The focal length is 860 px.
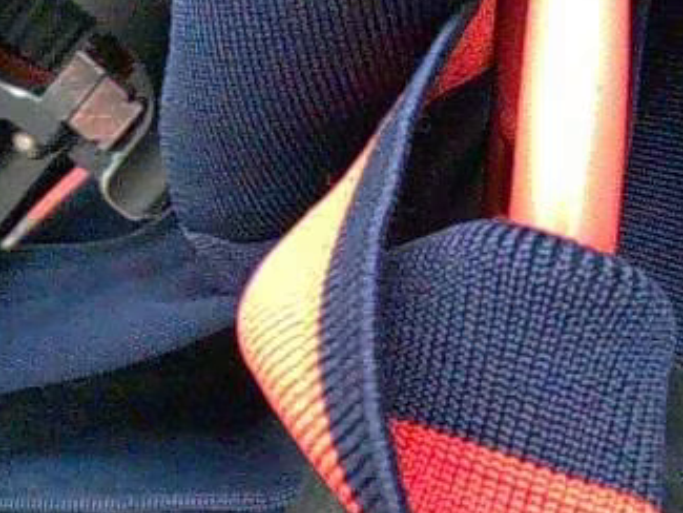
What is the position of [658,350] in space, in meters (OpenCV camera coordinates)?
(0.024, 0.007, 0.061)

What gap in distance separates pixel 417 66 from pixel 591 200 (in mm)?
23

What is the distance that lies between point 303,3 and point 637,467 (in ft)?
0.160

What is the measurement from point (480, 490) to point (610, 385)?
0.012m

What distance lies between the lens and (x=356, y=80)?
82 mm

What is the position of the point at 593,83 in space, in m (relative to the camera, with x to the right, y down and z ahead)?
(0.020, -0.014, 0.068)

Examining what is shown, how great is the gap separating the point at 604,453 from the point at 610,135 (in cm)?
2.7

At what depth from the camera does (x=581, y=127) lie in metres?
0.068

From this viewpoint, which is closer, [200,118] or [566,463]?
[566,463]

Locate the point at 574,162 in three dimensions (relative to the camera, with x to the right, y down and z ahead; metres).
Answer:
(0.019, -0.008, 0.068)

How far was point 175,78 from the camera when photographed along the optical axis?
0.091 meters

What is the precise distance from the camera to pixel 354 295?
0.060m

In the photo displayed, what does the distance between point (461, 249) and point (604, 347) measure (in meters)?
0.012

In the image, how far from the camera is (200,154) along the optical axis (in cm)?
9.5

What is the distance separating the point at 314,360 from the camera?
0.198 ft

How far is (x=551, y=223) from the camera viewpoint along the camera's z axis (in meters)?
0.068

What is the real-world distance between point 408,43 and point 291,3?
0.011m

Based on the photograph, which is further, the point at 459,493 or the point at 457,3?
the point at 457,3

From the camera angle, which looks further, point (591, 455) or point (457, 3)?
point (457, 3)

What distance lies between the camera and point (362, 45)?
0.079 meters

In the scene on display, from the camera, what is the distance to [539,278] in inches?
2.30
